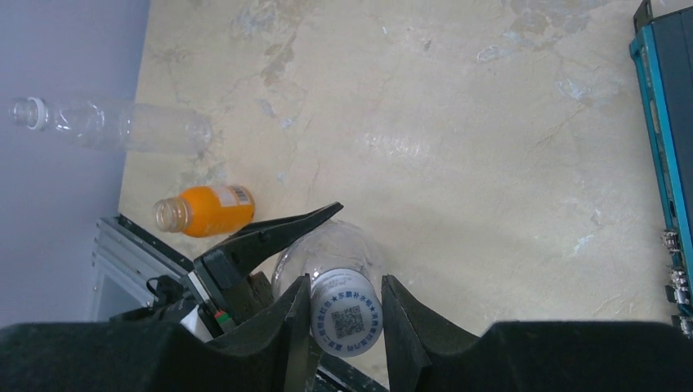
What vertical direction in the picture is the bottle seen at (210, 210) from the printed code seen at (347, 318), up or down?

up

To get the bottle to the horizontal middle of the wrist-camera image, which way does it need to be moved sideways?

right

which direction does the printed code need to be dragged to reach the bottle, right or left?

left

